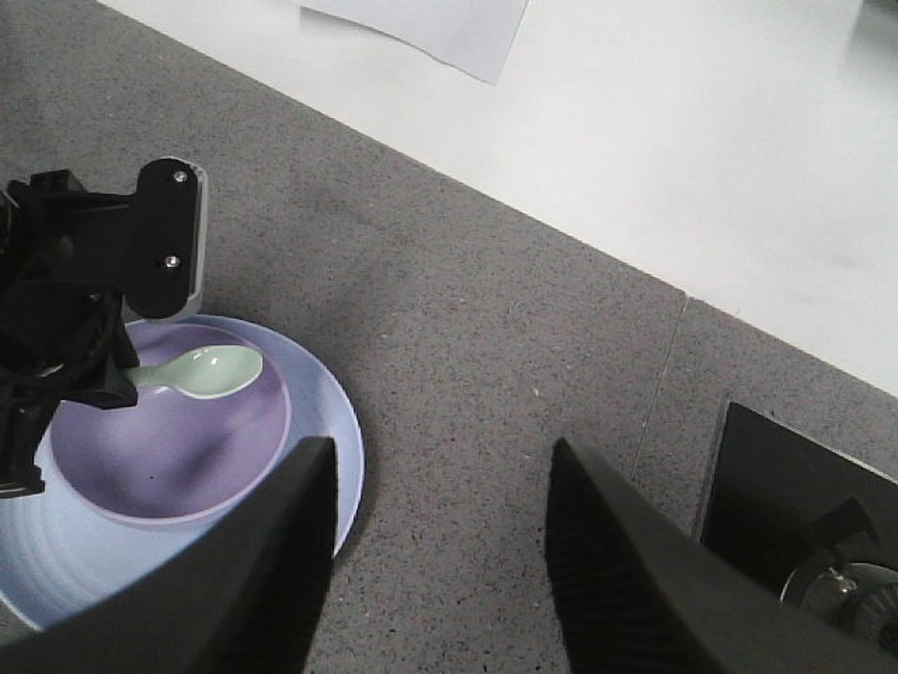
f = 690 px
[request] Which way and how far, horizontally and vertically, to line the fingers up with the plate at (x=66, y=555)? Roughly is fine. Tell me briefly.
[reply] I'd say 8 inches left and 8 inches down.
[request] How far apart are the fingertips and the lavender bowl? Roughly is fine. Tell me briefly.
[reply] My estimate: 15 inches.
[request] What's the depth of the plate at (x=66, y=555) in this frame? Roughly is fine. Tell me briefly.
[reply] 16 inches or so.
